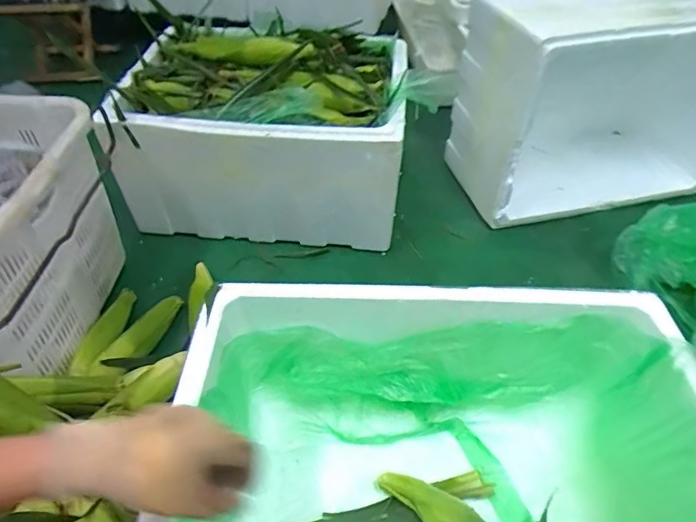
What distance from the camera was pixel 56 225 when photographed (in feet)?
2.442

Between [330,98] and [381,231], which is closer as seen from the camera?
[330,98]

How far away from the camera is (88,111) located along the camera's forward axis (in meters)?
0.823

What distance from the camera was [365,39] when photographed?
3.701 feet

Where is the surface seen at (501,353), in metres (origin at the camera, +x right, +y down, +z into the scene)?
(0.221, 0.133, 0.701)

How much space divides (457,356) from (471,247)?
51.9cm

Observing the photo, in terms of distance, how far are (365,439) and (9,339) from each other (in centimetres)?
54.9

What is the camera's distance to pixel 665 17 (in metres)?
0.962

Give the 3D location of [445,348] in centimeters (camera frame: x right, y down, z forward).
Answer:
(13.9, 12.4, 69.5)

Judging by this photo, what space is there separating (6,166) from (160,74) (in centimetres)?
36.2

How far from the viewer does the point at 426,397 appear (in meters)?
0.739

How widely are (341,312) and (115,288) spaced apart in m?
0.563

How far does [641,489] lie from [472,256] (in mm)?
618

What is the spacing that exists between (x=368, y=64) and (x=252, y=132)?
400 mm

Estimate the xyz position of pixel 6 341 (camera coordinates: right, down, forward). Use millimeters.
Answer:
(-489, 115, 699)

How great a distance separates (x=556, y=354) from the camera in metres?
0.696

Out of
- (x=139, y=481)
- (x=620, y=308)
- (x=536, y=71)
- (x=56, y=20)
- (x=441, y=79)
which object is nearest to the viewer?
(x=139, y=481)

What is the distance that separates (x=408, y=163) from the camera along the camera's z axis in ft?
4.130

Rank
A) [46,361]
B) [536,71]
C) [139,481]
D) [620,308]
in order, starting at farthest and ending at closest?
[536,71] → [46,361] → [620,308] → [139,481]

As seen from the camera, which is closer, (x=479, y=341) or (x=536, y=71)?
(x=479, y=341)

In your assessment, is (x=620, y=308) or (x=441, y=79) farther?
(x=441, y=79)

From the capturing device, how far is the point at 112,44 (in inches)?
59.32

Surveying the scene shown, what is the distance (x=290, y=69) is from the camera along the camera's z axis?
1026 millimetres
